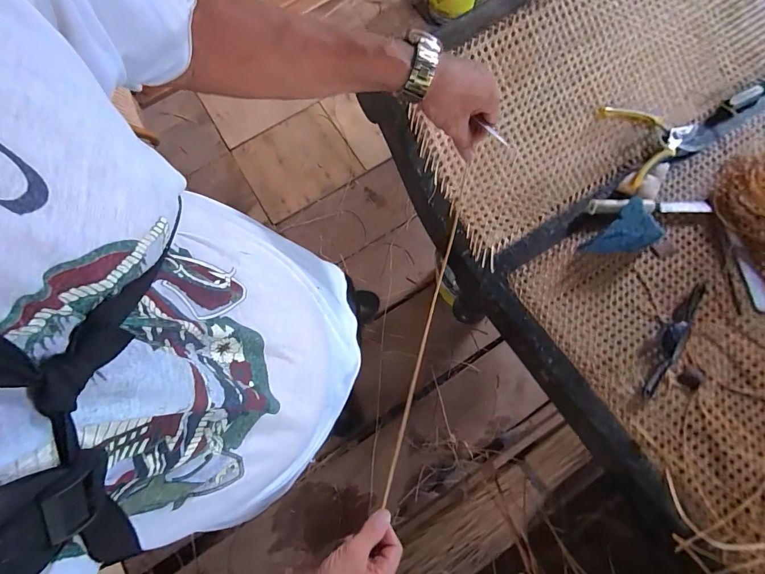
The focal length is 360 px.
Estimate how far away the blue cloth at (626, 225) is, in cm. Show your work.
Endpoints: (582, 252), (640, 198)
Actual span ≈ 12.3 cm
Span in the image = √((640 − 582)² + (252 − 198)²) = 79 px
Distance = focal length × actual span ÷ span in the image = 360 × 12.3 ÷ 79 = 56.1 cm
